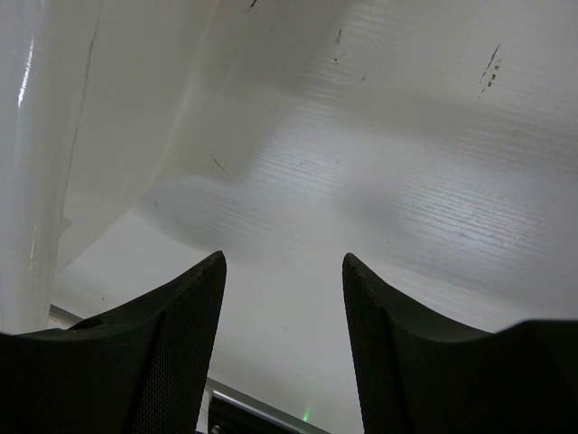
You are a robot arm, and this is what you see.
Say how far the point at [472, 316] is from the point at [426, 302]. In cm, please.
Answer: 2.9 cm
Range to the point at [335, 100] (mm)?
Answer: 189 mm
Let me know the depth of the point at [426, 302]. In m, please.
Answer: 0.229 m
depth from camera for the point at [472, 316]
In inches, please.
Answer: 8.7 in
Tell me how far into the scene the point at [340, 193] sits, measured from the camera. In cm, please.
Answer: 21.4 cm
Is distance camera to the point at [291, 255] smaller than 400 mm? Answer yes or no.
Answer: Yes
